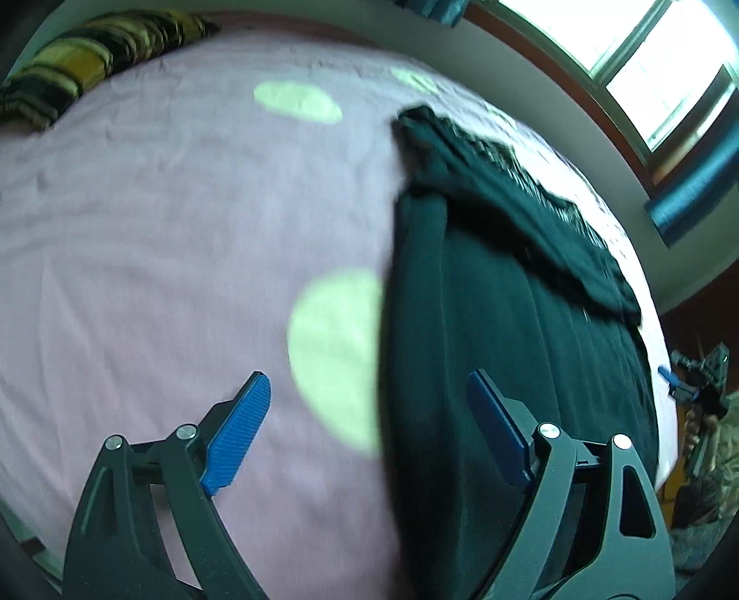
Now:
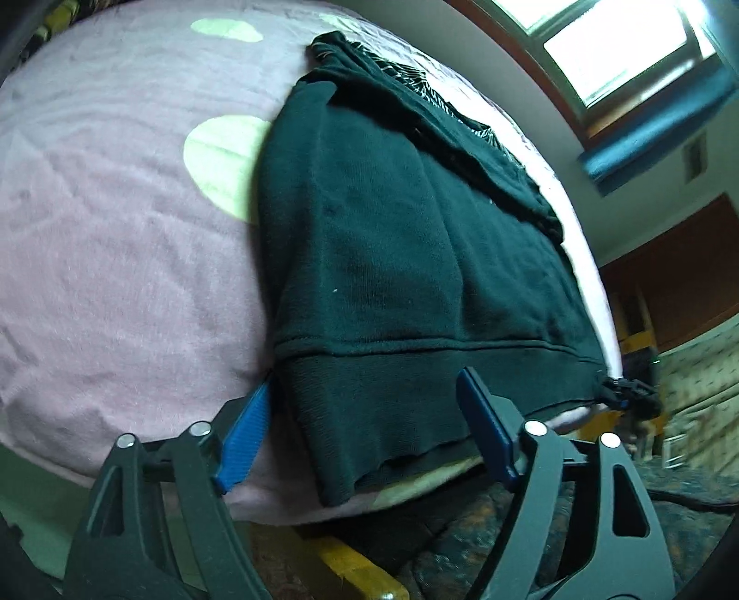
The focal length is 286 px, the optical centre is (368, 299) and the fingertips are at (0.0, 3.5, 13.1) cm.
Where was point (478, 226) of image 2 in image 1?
[577, 364]
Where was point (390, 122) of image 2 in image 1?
[499, 240]
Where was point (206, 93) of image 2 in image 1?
[296, 234]
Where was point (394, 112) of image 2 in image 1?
[504, 229]
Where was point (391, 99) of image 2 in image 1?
[503, 217]
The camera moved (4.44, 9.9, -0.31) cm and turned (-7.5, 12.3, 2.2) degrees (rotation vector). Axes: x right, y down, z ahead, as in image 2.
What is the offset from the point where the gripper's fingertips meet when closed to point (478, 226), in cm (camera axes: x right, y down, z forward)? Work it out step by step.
In image 1: (577, 364)
Lens distortion: too large to triangulate
Depth ≈ 26.4 cm
Right of the camera ≈ 11.0 cm
Down from the camera ≈ -7.2 cm
Offset = (right, down, depth) - fingertips = (11.0, -7.2, 26.4) - (0.0, 3.5, 13.1) = (11.0, -10.7, 13.3) cm
Would closing now pinch that exact spot? no
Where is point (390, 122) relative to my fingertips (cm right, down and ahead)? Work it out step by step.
In image 1: (499, 240)
Lens distortion: too large to triangulate
Depth ≈ 25.4 cm
Right of the camera ≈ 2.3 cm
Down from the camera ≈ -18.3 cm
Offset = (right, down, depth) - fingertips = (2.3, -18.3, 25.4) - (0.0, 3.5, 13.1) = (2.3, -21.8, 12.3) cm
Would closing now pinch that exact spot? no
